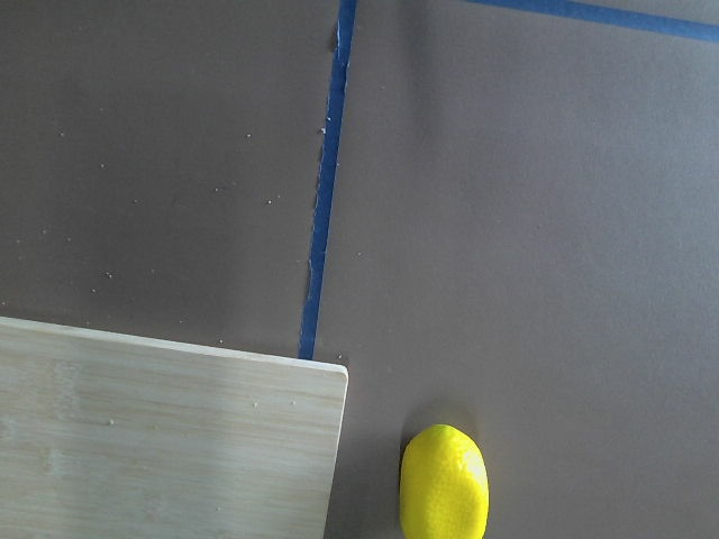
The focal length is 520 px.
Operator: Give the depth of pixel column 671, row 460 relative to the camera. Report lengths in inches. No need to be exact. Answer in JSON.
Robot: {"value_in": 14}
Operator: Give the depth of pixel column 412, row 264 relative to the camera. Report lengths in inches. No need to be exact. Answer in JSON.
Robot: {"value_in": 13}
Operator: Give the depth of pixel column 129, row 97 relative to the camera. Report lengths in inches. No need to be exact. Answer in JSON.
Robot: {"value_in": 13}
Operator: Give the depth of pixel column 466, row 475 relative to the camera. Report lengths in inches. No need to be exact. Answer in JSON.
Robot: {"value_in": 12}
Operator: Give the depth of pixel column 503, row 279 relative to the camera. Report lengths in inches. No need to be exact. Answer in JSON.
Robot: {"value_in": 14}
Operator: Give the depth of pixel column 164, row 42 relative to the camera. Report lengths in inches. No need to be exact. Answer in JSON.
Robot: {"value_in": 13}
